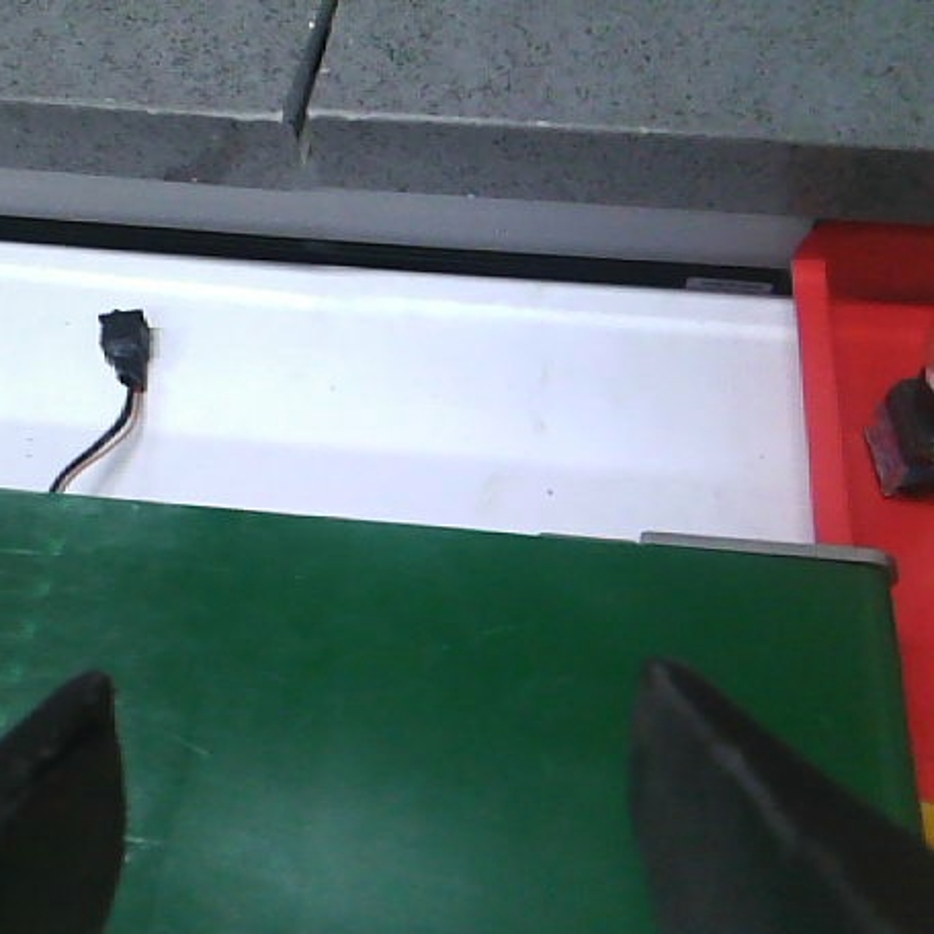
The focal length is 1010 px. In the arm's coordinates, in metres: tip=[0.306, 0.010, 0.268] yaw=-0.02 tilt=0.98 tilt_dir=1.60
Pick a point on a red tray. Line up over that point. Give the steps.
Red tray: at (875, 285)
Where the gripper would land: below the picture
Offset right in the picture ≈ 0.203 m
Offset up in the picture ≈ 0.285 m
Picture right, in the arm's axes = (cos(yaw), sin(yaw)) = (cos(-0.02), sin(-0.02)) = (1.000, -0.020)
Picture up, in the arm's axes = (-sin(yaw), cos(yaw)) = (0.020, 1.000)
Move = offset right × picture right + offset up × picture up = 0.203 × (1.000, -0.020) + 0.285 × (0.020, 1.000) = (0.209, 0.281) m
Target = tip + move = (0.306, 0.010) + (0.209, 0.281) = (0.515, 0.291) m
Length of the move = √(0.209² + 0.281²) = 0.350 m
Lined up to begin with (within 0.02 m)? 0.350 ≥ 0.02, so no
